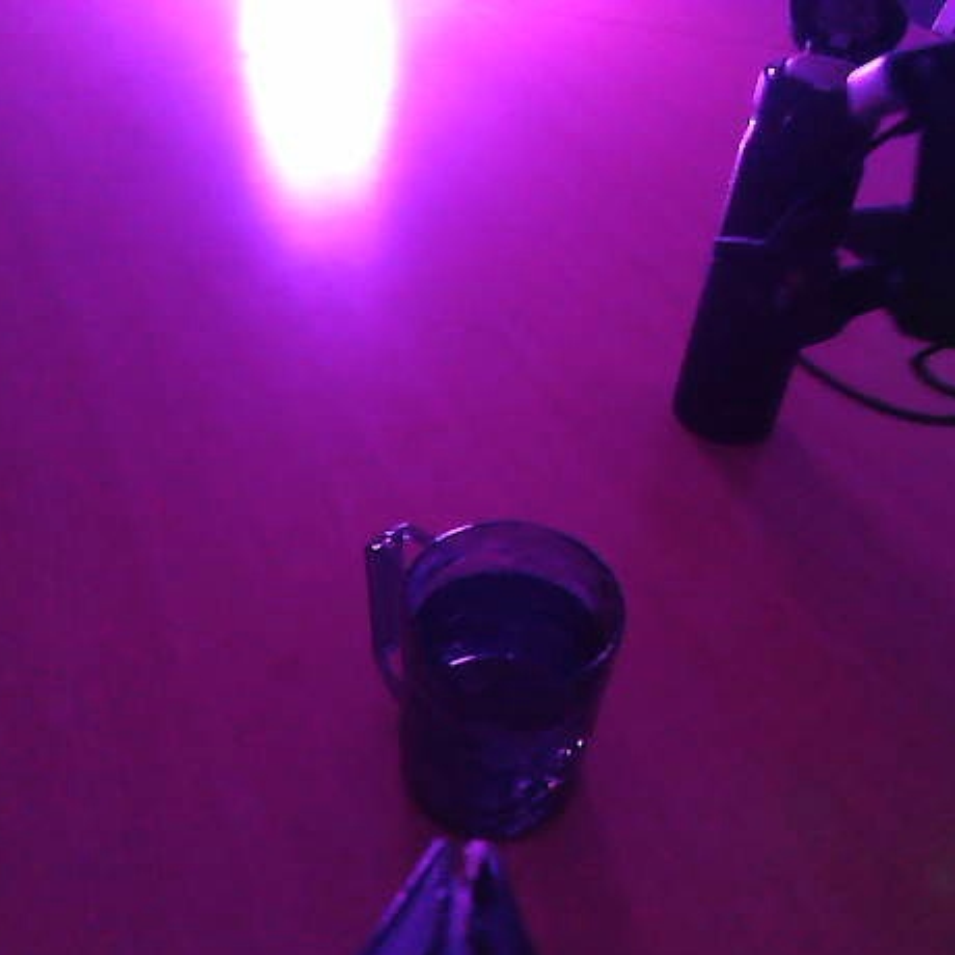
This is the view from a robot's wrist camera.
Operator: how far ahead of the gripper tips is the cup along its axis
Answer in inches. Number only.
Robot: 8.5
